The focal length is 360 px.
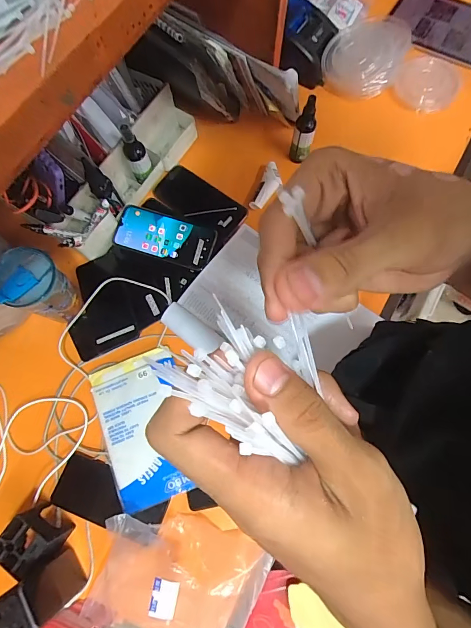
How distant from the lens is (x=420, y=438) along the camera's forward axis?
306 millimetres

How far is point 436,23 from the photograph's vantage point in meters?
0.775

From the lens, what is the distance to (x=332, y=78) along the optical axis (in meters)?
0.730

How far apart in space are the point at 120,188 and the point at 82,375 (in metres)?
0.343

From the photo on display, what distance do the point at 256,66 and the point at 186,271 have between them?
33.5cm

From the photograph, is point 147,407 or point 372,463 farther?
point 147,407

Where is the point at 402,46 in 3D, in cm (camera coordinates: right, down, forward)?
(34.5, -55.2, 73.9)

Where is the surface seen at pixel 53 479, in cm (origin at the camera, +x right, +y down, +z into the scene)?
(-27.4, 25.0, 54.0)

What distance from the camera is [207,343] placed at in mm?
572

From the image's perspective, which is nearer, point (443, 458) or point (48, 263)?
point (443, 458)

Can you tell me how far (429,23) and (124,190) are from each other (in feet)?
2.460

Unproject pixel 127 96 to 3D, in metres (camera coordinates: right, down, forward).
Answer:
(-0.179, -0.359, 0.590)

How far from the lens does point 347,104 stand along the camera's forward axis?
2.439 feet

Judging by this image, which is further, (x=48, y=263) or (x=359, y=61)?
(x=359, y=61)

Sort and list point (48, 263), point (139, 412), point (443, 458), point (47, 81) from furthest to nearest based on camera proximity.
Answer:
point (139, 412) → point (48, 263) → point (443, 458) → point (47, 81)

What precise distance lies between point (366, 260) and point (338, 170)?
49 millimetres

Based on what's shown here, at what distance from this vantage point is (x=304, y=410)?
0.129m

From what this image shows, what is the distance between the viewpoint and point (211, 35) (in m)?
0.544

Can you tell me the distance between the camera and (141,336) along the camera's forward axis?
1.932 ft

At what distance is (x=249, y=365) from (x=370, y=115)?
83.4 centimetres

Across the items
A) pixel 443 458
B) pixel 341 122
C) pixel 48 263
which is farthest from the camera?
pixel 341 122

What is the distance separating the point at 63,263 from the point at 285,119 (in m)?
0.510

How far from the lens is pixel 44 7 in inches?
10.14
